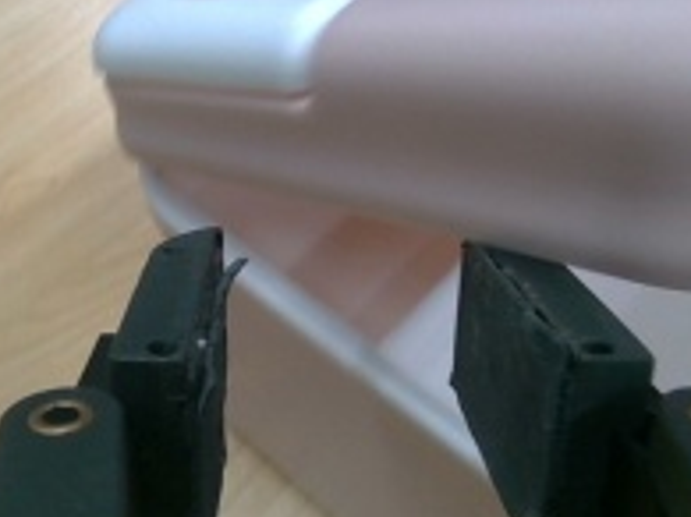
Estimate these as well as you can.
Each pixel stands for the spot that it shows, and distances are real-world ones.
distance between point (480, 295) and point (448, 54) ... 0.030 meters
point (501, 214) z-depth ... 0.098 meters
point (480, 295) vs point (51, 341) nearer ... Point (480, 295)
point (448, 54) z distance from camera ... 0.093 meters
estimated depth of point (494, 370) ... 0.094 meters
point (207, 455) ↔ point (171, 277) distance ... 0.022 meters
